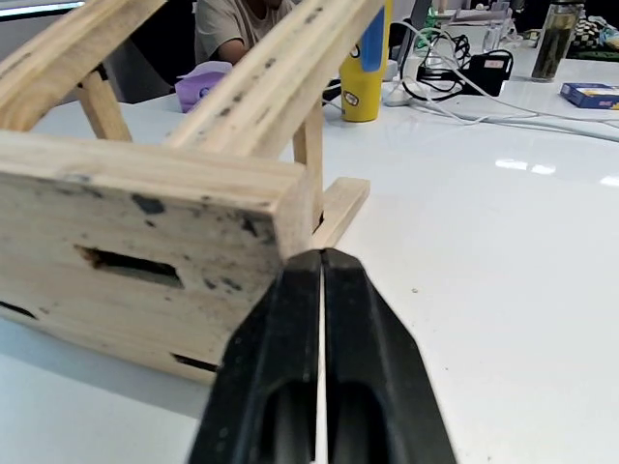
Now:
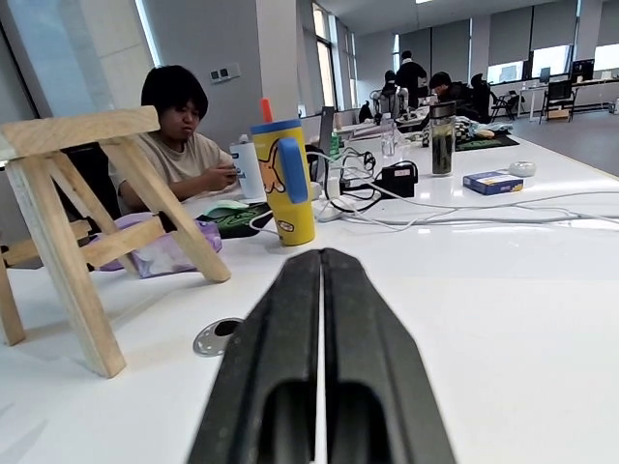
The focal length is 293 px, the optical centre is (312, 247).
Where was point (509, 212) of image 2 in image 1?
[593, 126]
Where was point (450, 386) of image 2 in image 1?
[455, 236]
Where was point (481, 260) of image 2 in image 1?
[538, 162]
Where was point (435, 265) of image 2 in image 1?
[489, 158]
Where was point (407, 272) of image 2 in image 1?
[458, 159]
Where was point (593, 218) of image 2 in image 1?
out of view
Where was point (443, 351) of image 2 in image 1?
[462, 216]
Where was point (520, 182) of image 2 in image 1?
out of view
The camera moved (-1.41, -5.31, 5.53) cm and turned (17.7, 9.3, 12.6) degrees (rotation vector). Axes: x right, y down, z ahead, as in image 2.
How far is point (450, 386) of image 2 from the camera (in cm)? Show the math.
Same point in image 1: (455, 236)
Lens distortion: small
With the camera's turn undone = (455, 236) rotated by (-17.7, -9.3, -12.6) degrees = (407, 301)
Disparity in y = 301 - 386 = -85 px
Pixels from centre = 301 - 247 = 54 px
Depth = (focal length * move down - pixels from centre * move ahead) / disparity = (293 * (-5.31) - 54 * 5.53) / (-85) = (-1555.83 - 298.62) / (-85) = -1854.45 / (-85) = 21.8 cm
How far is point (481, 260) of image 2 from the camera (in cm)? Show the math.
Same point in image 1: (538, 162)
Lens distortion: small
With the camera's turn undone = (538, 162) rotated by (-17.7, -9.3, -12.6) degrees = (450, 223)
Disparity in y = 223 - 260 = -37 px
Pixels from centre = 223 - 247 = -24 px
Depth = (focal length * move down - pixels from centre * move ahead) / disparity = (293 * (-5.31) - (-24) * 5.53) / (-37) = (-1555.83 - (-132.72)) / (-37) = -1423.11 / (-37) = 38.5 cm
